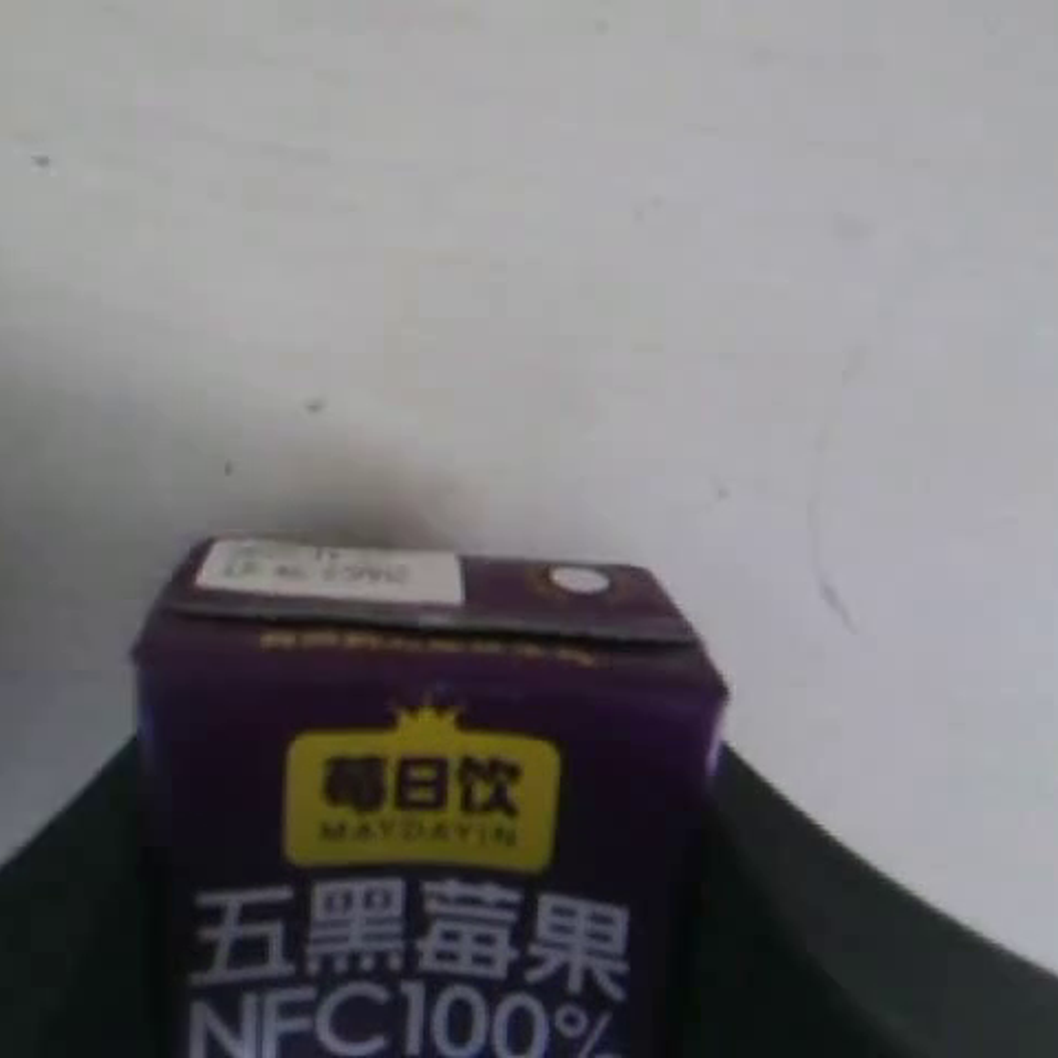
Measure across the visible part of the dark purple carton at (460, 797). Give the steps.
Real size ≈ 4.4 cm
Edges: (146, 797), (702, 797)
Apparent size = 702 − 146 = 556 px
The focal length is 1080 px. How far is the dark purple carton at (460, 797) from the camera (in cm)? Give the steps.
Depth = focal length × real size ÷ apparent size = 1080 × 4.4 ÷ 556 = 8.5 cm
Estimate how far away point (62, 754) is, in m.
0.135
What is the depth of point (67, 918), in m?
0.076
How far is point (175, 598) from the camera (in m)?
0.091
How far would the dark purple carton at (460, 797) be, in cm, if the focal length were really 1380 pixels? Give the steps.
Depth = focal length × real size ÷ apparent size = 1380 × 4.4 ÷ 556 = 10.9 cm
